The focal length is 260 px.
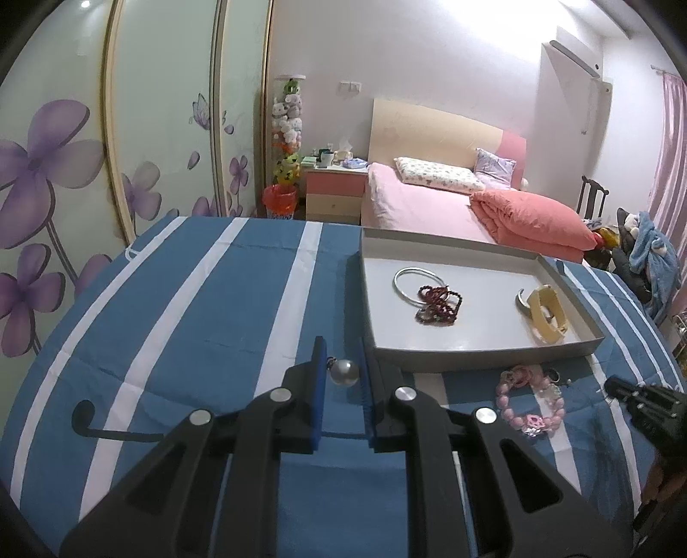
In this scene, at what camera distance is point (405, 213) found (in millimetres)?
1279

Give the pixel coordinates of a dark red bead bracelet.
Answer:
(438, 303)

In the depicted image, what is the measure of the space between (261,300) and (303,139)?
2061 millimetres

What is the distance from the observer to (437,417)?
0.213 ft

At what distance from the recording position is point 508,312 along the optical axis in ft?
0.95

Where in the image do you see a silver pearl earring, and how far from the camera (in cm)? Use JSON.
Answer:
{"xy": [345, 373], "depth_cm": 11.5}

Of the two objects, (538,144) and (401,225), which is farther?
(538,144)

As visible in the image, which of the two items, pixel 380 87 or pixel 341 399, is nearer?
pixel 341 399

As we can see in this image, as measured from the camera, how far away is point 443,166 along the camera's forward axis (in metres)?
1.87

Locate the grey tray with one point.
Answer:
[472,350]

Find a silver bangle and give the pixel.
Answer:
(415,280)

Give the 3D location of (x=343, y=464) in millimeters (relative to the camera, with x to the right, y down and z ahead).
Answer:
(1, 127, 149)

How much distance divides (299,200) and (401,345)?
1.96m

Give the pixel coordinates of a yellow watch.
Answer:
(545, 318)

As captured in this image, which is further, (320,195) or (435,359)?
(320,195)

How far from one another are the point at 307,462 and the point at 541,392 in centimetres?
23.1

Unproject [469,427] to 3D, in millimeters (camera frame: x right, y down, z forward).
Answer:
(38, 44, 64)

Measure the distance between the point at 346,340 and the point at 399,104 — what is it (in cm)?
211.4

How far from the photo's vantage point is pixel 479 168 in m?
1.87

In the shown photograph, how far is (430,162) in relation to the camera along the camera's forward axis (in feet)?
6.19

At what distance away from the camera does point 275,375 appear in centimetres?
20.4

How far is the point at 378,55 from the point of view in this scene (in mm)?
1502
